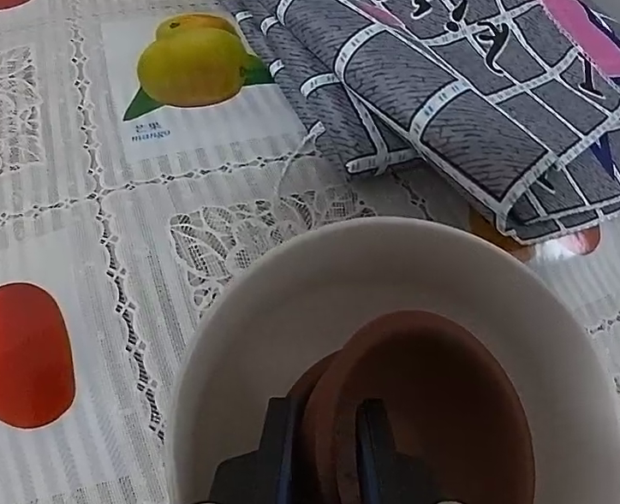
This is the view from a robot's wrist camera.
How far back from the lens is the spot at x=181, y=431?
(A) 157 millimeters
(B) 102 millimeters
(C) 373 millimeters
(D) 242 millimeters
(B) 102 millimeters
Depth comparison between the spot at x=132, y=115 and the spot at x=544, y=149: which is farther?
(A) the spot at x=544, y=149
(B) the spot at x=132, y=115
(B) the spot at x=132, y=115
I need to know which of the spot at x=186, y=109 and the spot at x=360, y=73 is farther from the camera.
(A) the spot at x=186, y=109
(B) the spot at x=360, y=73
(A) the spot at x=186, y=109
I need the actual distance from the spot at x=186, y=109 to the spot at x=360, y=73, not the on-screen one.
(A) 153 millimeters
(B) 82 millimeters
(B) 82 millimeters
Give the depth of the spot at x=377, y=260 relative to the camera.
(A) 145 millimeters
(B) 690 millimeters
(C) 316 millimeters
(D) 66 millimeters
(A) 145 millimeters
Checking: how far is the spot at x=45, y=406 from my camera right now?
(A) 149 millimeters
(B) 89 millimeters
(A) 149 millimeters
